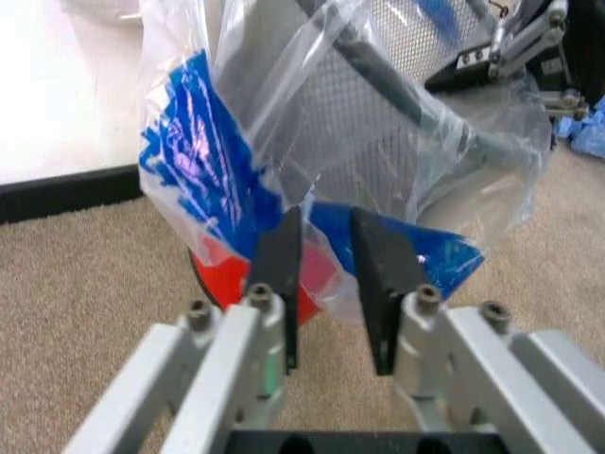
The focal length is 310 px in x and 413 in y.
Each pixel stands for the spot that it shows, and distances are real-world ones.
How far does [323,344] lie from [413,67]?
28.6 centimetres

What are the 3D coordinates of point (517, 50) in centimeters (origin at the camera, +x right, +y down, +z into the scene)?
(15.3, -9.4, 21.4)

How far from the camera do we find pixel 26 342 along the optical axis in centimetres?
36.7

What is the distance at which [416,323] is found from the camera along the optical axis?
0.08 metres

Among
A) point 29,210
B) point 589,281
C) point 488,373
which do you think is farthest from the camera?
point 589,281

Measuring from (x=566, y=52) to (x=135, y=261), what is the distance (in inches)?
19.96

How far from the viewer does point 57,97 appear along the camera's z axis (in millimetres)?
389

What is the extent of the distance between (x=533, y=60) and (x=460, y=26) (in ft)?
0.27

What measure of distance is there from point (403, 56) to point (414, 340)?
275 millimetres

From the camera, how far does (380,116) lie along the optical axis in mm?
138

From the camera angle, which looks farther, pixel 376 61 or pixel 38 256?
pixel 38 256

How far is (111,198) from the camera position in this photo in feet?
1.62

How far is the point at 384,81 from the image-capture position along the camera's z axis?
12.9 centimetres

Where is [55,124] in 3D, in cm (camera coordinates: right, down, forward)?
(-32.4, -10.5, 40.5)

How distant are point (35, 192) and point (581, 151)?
1.38m

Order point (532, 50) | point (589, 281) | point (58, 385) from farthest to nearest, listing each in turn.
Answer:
point (589, 281)
point (58, 385)
point (532, 50)

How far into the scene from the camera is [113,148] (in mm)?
459

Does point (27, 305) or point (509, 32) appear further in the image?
point (27, 305)

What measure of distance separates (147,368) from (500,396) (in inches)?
2.89

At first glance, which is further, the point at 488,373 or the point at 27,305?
the point at 27,305

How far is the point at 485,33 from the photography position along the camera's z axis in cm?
26.0

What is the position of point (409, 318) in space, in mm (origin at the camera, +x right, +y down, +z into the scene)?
(30, 18, 83)

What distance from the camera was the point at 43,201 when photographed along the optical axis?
1.477 ft
